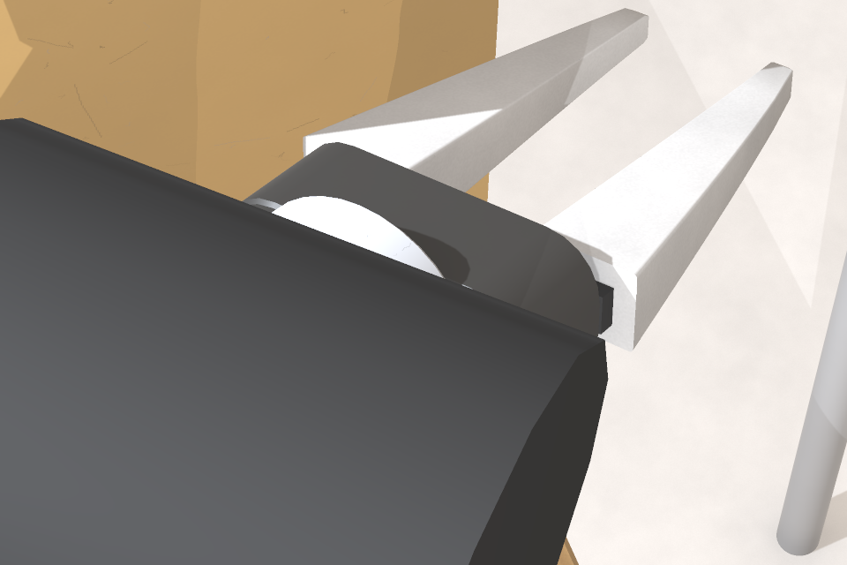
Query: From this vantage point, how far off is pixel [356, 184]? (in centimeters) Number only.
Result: 75.4
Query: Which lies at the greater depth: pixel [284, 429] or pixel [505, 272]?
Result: pixel [505, 272]
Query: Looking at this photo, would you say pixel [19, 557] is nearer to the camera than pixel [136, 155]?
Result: Yes.
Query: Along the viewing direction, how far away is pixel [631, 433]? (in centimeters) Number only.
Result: 198.9
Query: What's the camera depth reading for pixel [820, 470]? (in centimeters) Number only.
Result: 184.4
